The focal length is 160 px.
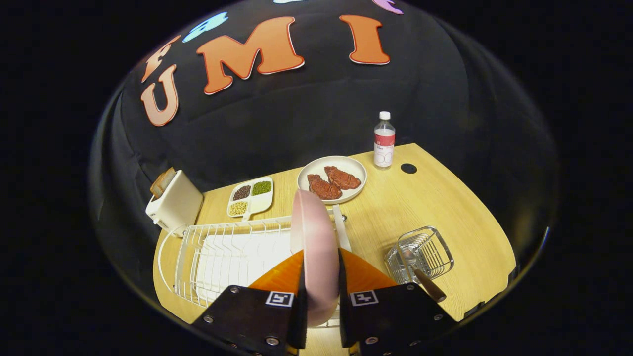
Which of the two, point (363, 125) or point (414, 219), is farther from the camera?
point (363, 125)

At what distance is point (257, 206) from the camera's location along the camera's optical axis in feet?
1.372

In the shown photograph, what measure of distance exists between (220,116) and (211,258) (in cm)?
50.6

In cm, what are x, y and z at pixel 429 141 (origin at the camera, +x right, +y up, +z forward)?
(51.2, 23.3, 61.5)

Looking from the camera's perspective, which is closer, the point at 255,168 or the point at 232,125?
the point at 232,125

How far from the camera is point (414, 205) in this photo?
13.68 inches

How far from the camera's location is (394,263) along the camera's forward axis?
0.712 feet

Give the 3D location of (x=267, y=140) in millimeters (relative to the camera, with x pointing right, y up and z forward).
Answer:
(-189, 183, 542)

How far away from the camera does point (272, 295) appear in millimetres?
62

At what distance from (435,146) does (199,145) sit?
3.448 feet

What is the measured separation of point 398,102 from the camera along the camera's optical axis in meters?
0.491

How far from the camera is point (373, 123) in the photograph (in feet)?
1.797

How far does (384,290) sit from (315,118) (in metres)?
0.555

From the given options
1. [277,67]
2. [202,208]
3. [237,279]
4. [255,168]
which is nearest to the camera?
[237,279]

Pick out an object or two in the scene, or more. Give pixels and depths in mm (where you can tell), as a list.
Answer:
- white toaster (174,201)
- white wire dish rack (225,252)
- small wire basket (420,254)
- pink plate (314,247)
- wooden table (445,207): 318 mm
- water bottle (384,140)

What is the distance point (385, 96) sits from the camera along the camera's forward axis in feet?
1.552

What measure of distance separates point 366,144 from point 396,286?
612 millimetres

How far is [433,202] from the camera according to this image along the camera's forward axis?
1.120 ft
